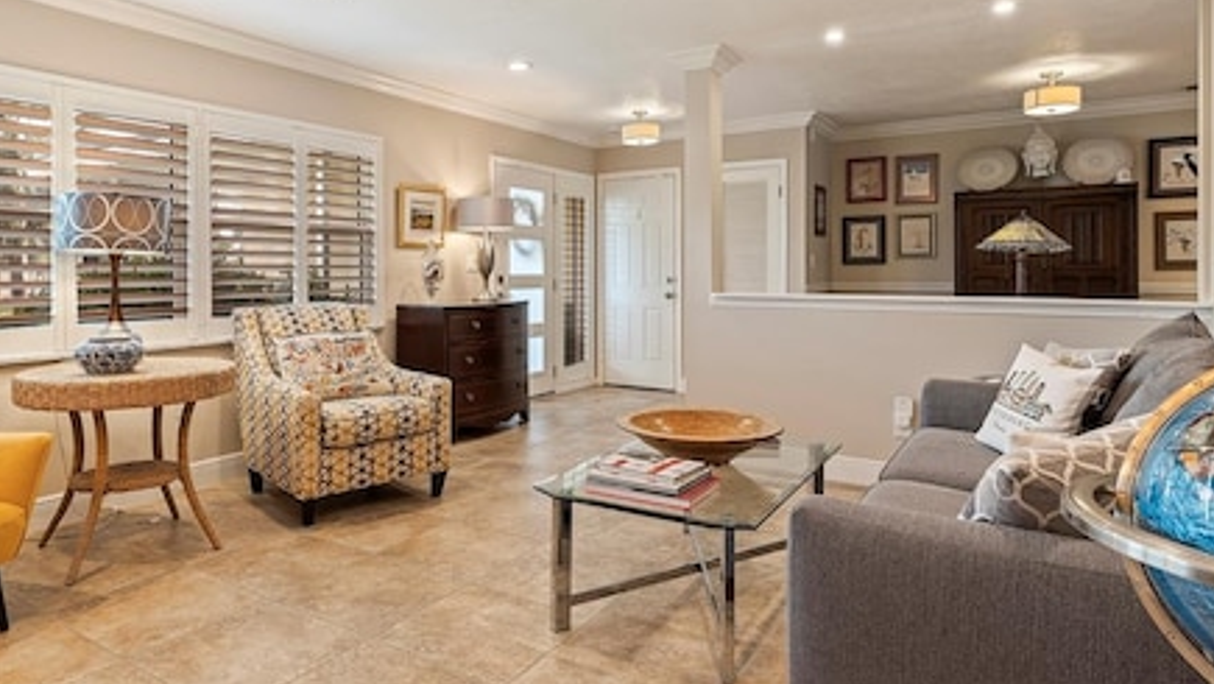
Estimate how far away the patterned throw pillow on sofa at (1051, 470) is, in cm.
136.7
